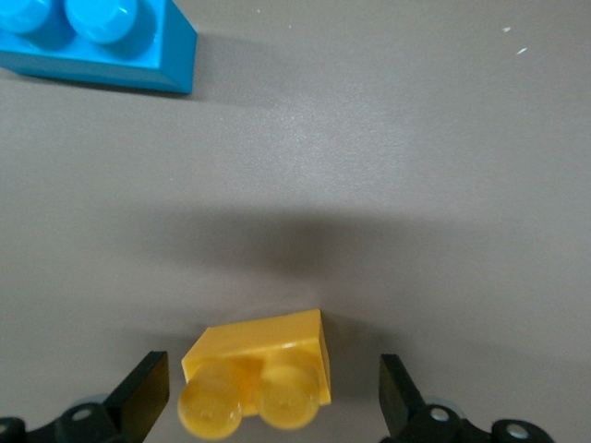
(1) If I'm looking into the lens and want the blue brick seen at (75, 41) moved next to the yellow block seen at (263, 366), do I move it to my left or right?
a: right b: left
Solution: b: left
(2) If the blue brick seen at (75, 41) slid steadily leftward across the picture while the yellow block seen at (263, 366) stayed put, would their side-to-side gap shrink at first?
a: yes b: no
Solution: b: no
